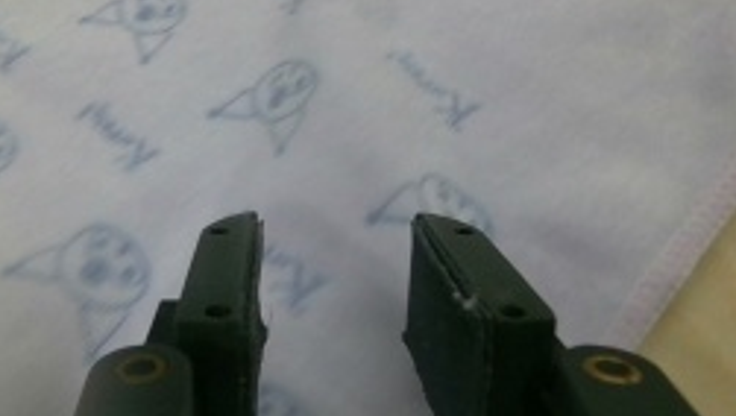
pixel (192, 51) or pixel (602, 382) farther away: pixel (192, 51)
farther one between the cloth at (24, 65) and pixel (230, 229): cloth at (24, 65)
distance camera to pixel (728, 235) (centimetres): 14.9
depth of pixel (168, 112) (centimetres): 15.6
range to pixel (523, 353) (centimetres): 7.6
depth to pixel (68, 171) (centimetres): 14.5
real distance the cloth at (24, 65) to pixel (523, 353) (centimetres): 15.0
